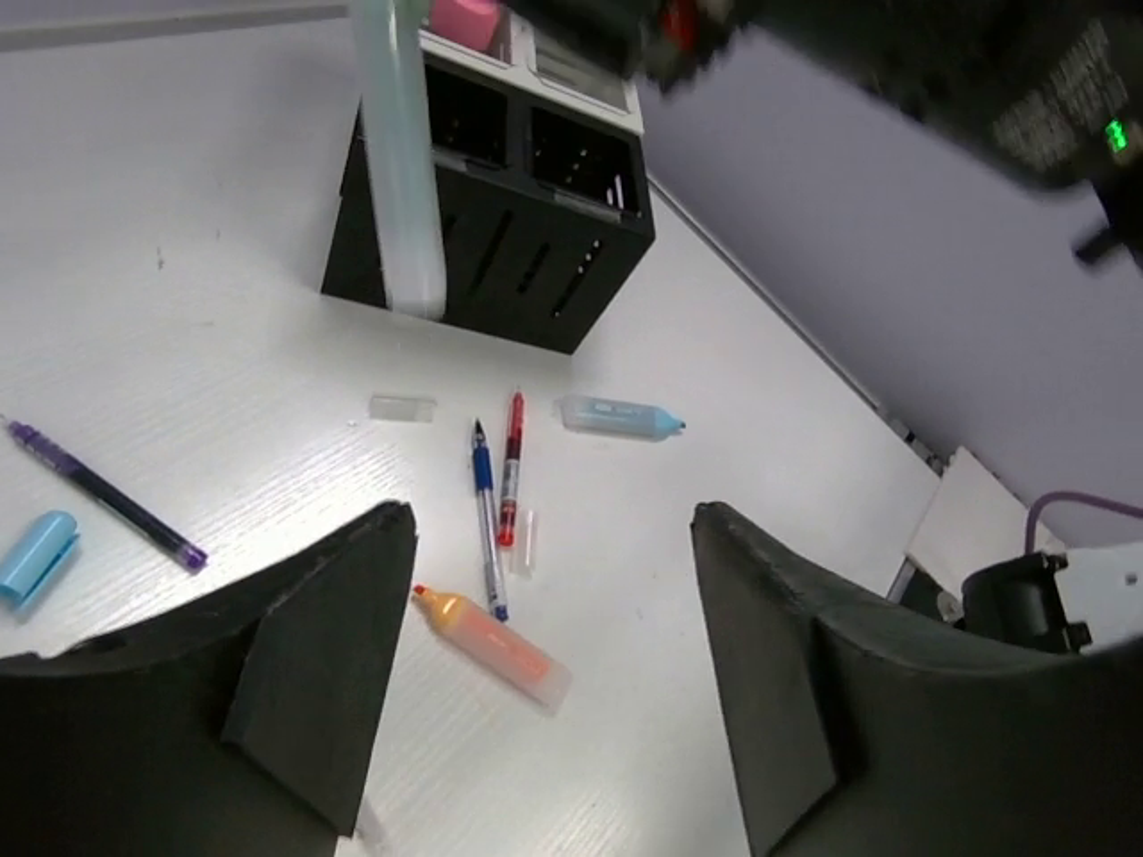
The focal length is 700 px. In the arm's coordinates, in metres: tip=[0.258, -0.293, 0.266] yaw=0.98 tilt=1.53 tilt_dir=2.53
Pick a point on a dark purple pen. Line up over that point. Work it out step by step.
Dark purple pen: at (191, 557)
Going straight down, the gripper lands at: (349, 758)
Offset right in the image ≈ -0.095 m
Offset up in the image ≈ 0.082 m
Image right, in the arm's axes = (cos(yaw), sin(yaw)) = (cos(0.98), sin(0.98)) = (0.557, 0.830)
Image up, in the arm's axes = (-sin(yaw), cos(yaw)) = (-0.830, 0.557)
Move = offset right · image right + offset up · image up = -0.095 · (0.557, 0.830) + 0.082 · (-0.830, 0.557) = (-0.121, -0.033) m
Target = tip + move = (0.258, -0.293) + (-0.121, -0.033) = (0.137, -0.326) m
Length of the move = √((-0.121)² + (-0.033)²) = 0.125 m
Lined up before the move (within 0.02 m)? 0.125 ≥ 0.02, so no
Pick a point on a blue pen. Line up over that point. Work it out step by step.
Blue pen: at (483, 463)
Going straight down, the gripper lands at: (349, 758)
Offset right in the image ≈ 0.049 m
Offset up in the image ≈ 0.178 m
Image right, in the arm's axes = (cos(yaw), sin(yaw)) = (cos(0.98), sin(0.98)) = (0.557, 0.830)
Image up, in the arm's axes = (-sin(yaw), cos(yaw)) = (-0.830, 0.557)
Move = offset right · image right + offset up · image up = 0.049 · (0.557, 0.830) + 0.178 · (-0.830, 0.557) = (-0.120, 0.140) m
Target = tip + move = (0.258, -0.293) + (-0.120, 0.140) = (0.138, -0.153) m
Length of the move = √((-0.120)² + 0.140²) = 0.184 m
Lined up before the move (within 0.02 m)? 0.184 ≥ 0.02, so no
